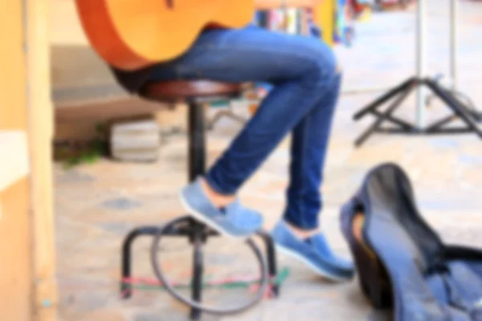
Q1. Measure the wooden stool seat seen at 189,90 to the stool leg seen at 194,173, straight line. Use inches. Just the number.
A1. 13.4

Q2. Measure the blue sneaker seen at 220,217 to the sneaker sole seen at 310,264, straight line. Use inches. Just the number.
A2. 16.4

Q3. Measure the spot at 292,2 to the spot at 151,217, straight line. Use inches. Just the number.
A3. 55.8

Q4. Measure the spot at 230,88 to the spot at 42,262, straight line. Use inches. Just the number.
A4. 35.5

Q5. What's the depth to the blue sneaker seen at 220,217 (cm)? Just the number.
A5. 305.5

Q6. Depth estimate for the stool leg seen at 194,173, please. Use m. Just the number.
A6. 3.213

